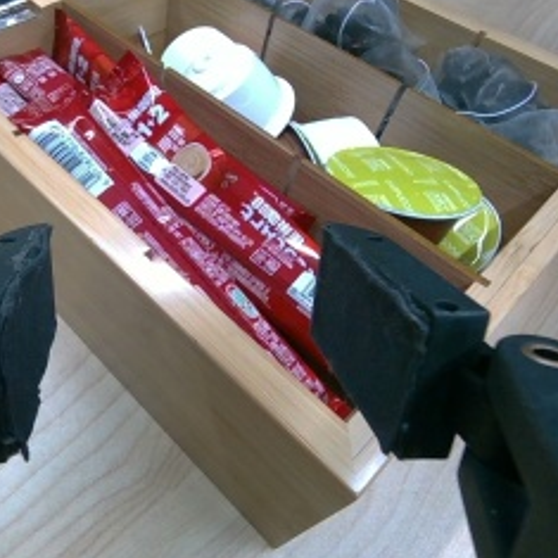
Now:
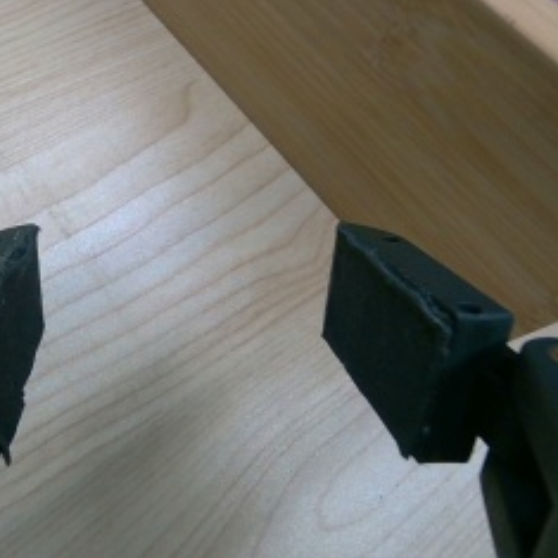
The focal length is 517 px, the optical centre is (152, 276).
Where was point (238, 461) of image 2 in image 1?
out of view
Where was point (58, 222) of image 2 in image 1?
out of view
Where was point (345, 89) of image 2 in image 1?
[135, 350]
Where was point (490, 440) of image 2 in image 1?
on the gripper
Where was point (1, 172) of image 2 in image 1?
out of view
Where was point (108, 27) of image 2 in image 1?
out of view
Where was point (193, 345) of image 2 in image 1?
out of view
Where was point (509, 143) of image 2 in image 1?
[227, 411]
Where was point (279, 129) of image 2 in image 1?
[110, 363]
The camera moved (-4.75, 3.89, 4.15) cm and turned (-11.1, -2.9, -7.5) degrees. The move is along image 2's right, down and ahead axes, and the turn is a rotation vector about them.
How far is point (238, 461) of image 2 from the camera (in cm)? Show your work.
In image 1: out of view, so can't triangulate
Depth by eye ≈ 12.8 cm
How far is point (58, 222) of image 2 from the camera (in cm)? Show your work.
In image 1: out of view, so can't triangulate
Depth by eye ≈ 15.1 cm
